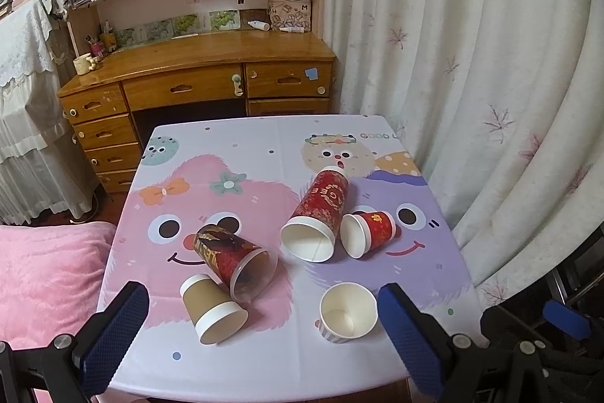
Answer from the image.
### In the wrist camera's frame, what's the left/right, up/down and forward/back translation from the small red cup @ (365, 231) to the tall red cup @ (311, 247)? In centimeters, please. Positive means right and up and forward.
-8.3, -3.2, 4.3

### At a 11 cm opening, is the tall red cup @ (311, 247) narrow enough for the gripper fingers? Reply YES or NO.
YES

